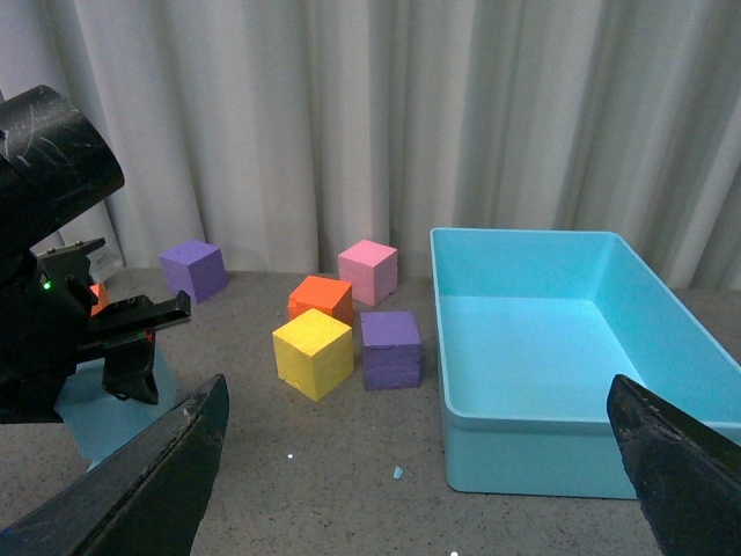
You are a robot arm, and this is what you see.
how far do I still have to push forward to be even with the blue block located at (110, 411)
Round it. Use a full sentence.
Only counting the approach direction, the blue block located at (110, 411) is forward of the fingertip plane by 14 centimeters.
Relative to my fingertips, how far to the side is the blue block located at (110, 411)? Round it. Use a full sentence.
The lateral shift required before the jaws line up with the blue block located at (110, 411) is 18 centimeters left.
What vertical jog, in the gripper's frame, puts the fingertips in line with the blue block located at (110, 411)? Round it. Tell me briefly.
The gripper should go 15 centimeters down.
